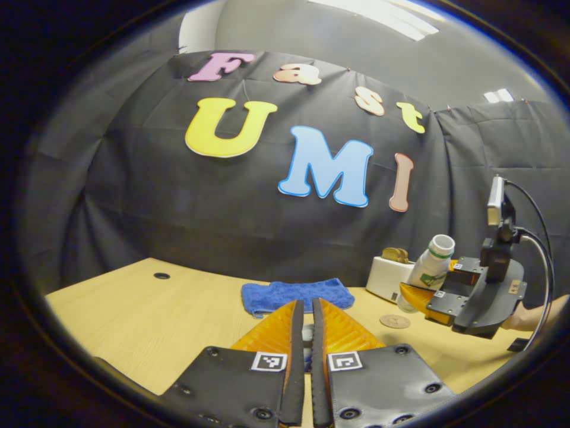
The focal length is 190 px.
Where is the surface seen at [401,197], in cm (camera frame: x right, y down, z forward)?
(54.7, -9.2, 78.4)

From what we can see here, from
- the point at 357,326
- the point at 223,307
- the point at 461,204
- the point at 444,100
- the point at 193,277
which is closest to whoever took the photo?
the point at 357,326

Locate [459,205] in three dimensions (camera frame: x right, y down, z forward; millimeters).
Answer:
(928, -58, 707)

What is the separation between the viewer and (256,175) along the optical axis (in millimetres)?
689

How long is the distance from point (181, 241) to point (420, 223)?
1.098 m

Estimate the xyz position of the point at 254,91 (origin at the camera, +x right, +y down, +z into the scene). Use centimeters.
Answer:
(-16.1, -63.3, 69.6)

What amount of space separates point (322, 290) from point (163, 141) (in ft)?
2.884

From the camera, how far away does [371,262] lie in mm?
748

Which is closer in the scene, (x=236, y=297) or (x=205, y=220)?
(x=236, y=297)

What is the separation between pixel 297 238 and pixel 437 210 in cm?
78.5

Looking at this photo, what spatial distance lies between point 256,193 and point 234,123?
34.6cm

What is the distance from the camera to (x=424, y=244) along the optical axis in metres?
0.780

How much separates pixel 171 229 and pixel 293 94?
831 mm

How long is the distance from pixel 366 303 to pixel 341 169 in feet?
1.944

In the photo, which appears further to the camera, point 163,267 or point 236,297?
point 163,267

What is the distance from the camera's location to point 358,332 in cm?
7.4

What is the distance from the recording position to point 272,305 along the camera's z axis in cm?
44.9

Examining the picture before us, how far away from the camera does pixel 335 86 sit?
758 millimetres

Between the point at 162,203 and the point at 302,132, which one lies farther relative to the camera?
the point at 302,132

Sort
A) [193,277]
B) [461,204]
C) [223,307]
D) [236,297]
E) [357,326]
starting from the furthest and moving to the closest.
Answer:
1. [461,204]
2. [193,277]
3. [236,297]
4. [223,307]
5. [357,326]

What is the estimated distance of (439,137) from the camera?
2.760 ft

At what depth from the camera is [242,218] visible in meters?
0.680

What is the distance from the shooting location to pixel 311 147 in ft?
2.376
